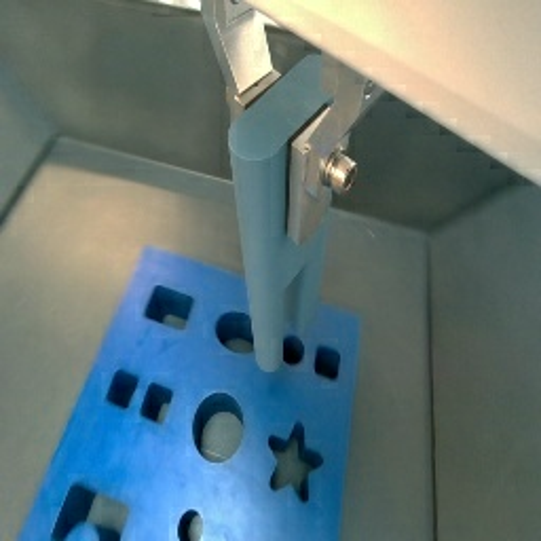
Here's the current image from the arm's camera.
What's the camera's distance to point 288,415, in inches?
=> 11.0 inches
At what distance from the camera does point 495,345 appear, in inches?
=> 12.1 inches
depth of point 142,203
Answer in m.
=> 0.431 metres
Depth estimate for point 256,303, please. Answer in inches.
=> 7.0 inches
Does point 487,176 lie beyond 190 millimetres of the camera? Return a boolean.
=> true
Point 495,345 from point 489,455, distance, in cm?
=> 7.6 centimetres
